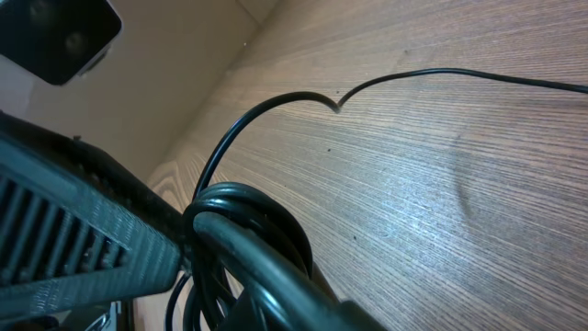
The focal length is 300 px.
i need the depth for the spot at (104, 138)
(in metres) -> 0.715
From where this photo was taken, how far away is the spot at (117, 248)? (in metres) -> 0.085
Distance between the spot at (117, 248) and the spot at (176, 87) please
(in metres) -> 0.752
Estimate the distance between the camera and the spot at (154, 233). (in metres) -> 0.087
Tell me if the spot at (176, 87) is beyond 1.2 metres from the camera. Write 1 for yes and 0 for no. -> 0
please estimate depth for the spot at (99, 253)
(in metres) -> 0.084
